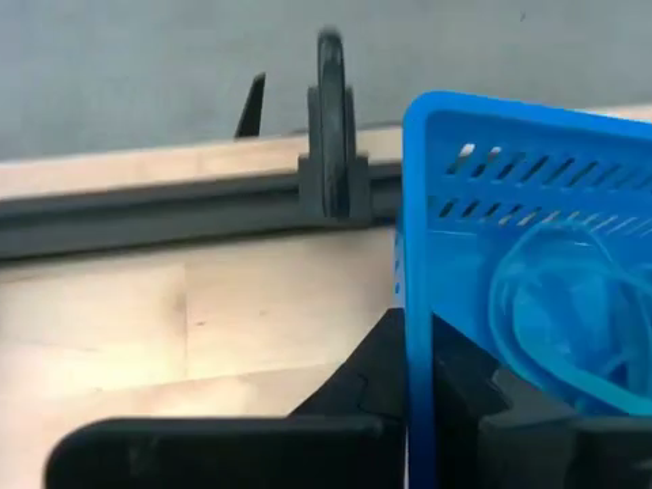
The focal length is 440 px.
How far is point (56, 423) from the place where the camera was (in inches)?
6.28

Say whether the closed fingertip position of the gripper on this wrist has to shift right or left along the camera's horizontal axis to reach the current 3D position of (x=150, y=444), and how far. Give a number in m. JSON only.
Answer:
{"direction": "left", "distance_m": 0.035}

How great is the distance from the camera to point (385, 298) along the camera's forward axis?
0.546 ft

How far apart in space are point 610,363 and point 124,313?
0.585ft

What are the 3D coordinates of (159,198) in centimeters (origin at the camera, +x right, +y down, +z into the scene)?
(-6.0, -1.6, 16.6)

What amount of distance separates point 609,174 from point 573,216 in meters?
0.025

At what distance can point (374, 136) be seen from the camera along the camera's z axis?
0.616 feet

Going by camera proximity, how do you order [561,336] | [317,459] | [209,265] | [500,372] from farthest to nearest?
1. [209,265]
2. [561,336]
3. [500,372]
4. [317,459]

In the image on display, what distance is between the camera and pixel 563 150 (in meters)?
0.116

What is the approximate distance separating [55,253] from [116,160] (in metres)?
0.043

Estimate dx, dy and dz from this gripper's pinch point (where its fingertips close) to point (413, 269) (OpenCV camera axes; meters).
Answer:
(-0.004, -0.015, -0.020)

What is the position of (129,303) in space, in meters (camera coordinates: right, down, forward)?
(-0.073, 0.022, 0.172)

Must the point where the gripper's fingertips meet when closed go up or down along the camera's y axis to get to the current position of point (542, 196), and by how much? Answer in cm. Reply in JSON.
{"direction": "up", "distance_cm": 3.6}

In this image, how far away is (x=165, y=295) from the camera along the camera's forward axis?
6.77 inches

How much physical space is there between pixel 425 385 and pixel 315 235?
0.347ft

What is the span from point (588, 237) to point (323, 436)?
15.8 cm

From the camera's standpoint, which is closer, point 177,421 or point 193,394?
point 177,421

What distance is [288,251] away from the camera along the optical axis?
17.4 centimetres

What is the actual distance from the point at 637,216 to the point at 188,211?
0.164 m

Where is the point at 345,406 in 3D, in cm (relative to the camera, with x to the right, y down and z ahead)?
(0.3, 2.2, 6.0)

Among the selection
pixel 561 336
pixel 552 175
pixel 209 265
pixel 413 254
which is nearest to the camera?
pixel 413 254

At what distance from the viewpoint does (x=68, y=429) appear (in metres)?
0.158

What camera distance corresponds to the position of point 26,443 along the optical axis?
0.519 ft

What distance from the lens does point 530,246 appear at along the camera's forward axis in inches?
6.10

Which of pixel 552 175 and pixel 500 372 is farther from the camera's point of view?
pixel 552 175

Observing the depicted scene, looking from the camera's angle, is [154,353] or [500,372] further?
[154,353]

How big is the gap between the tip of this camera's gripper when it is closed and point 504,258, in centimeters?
6.3
